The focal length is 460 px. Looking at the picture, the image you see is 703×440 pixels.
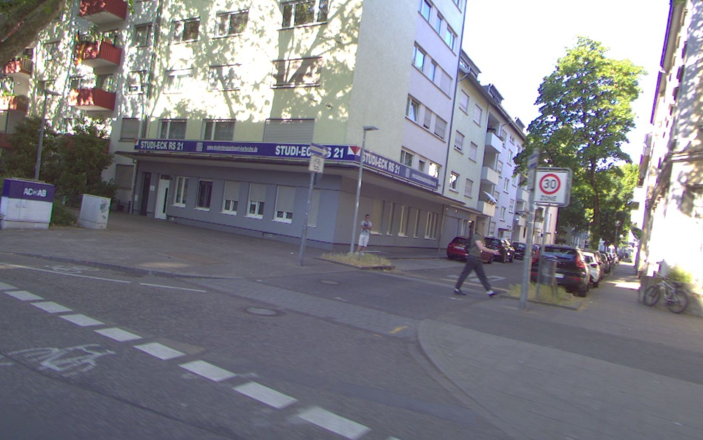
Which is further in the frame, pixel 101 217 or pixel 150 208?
pixel 150 208

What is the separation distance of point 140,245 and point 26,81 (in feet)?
109

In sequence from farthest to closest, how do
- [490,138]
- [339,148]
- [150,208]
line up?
[490,138]
[150,208]
[339,148]

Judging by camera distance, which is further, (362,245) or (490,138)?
(490,138)

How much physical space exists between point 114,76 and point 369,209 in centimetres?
1948

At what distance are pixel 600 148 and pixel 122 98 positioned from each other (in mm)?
28735

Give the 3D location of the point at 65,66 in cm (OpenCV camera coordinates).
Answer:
(-2031, -1045, 3226)

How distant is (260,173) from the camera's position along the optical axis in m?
21.7

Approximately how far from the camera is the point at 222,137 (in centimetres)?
2414

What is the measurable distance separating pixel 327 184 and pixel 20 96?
95.3ft

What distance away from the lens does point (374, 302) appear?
890cm

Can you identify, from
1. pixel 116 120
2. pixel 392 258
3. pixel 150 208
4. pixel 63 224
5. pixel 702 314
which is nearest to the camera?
pixel 702 314

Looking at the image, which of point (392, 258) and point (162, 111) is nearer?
point (392, 258)

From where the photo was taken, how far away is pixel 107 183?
1027 inches

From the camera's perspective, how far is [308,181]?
20184mm

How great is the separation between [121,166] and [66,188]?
3.38 meters

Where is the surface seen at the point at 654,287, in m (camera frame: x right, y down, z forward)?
(9.31, 1.99, 14.03)

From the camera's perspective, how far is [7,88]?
36.8 meters

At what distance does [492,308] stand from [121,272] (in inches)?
311

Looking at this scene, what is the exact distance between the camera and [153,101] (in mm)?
26725

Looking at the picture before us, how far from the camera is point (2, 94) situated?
3729cm

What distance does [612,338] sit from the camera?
322 inches

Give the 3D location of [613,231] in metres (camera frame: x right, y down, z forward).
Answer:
(25.94, 1.10, 45.22)
